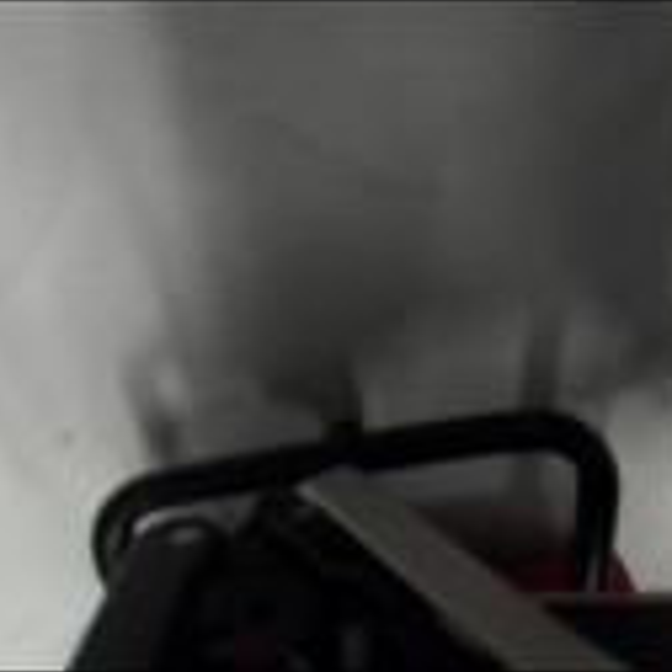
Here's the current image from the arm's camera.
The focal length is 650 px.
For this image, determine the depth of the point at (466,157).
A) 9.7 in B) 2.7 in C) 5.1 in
C) 5.1 in
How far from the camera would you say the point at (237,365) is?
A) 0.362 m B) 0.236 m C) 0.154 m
C) 0.154 m
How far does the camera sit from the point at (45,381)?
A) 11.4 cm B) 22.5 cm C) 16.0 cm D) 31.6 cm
C) 16.0 cm
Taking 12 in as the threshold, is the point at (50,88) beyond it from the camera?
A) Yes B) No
B) No
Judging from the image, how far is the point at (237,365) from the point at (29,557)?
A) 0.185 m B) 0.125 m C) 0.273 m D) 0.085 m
D) 0.085 m
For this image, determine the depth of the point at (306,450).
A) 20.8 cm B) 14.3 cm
B) 14.3 cm
